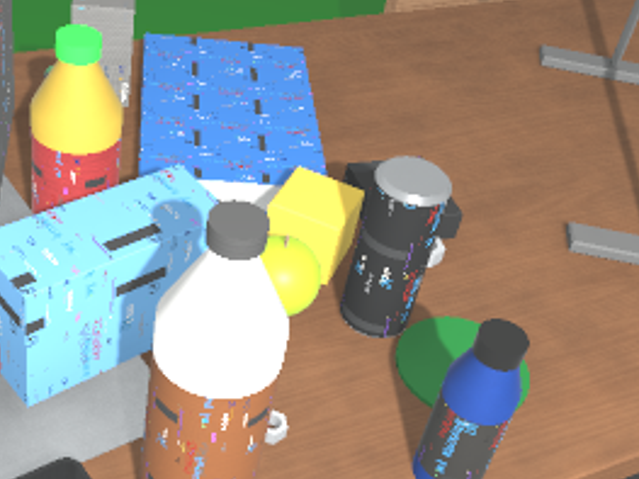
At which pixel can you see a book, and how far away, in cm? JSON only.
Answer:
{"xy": [227, 115], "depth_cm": 88.5}

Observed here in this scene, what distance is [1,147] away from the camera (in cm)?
78.8

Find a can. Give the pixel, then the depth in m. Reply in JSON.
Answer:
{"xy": [394, 246], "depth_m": 0.687}

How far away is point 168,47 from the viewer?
95.6 cm

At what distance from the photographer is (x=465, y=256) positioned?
2.761 ft

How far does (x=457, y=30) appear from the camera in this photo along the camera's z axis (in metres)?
1.155

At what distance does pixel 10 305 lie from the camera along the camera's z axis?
23.52 inches

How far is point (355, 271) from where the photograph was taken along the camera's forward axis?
28.38 inches

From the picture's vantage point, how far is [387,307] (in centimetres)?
72.2

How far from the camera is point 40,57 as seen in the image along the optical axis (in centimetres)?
96.1
